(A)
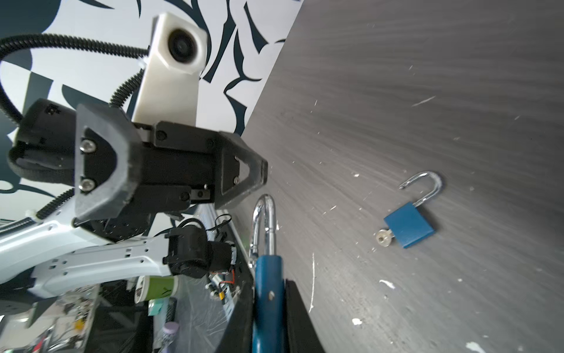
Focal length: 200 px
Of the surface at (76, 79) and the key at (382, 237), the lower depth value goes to the key at (382, 237).
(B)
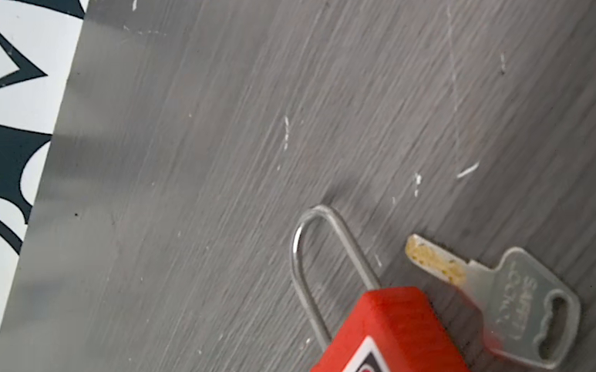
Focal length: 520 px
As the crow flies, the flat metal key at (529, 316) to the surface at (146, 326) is twenty-four centimetres.
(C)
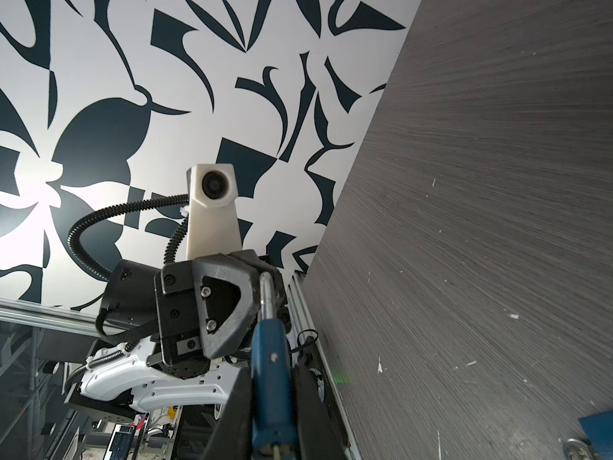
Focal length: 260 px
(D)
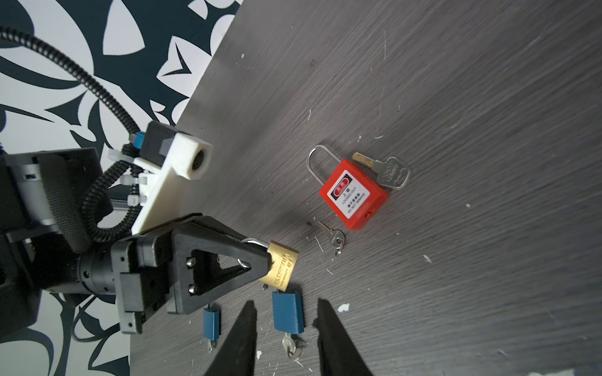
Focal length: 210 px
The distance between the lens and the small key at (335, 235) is twenty centimetres.
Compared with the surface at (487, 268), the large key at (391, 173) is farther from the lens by four centimetres.
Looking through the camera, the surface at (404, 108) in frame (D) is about eighteen centimetres away.
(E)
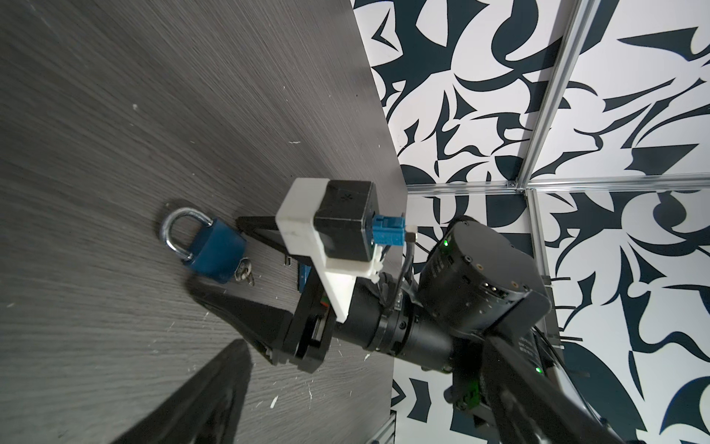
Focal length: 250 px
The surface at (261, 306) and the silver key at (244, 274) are seven centimetres apart.
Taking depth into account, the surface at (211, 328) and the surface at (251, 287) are five centimetres apart.
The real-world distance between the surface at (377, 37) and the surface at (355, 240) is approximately fifty-eight centimetres.
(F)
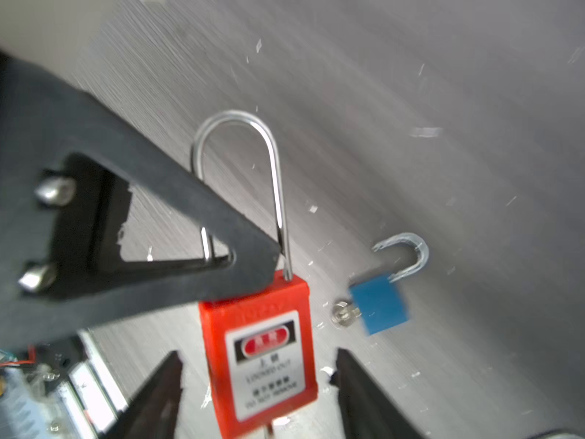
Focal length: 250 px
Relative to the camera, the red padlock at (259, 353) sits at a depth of eight centimetres.
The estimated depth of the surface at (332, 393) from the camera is twenty-one centimetres.
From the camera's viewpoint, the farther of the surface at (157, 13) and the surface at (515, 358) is the surface at (157, 13).
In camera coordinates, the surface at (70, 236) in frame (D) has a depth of seventeen centimetres.
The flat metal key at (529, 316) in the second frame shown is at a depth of eleven centimetres.
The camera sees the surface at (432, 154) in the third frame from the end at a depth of sixteen centimetres.
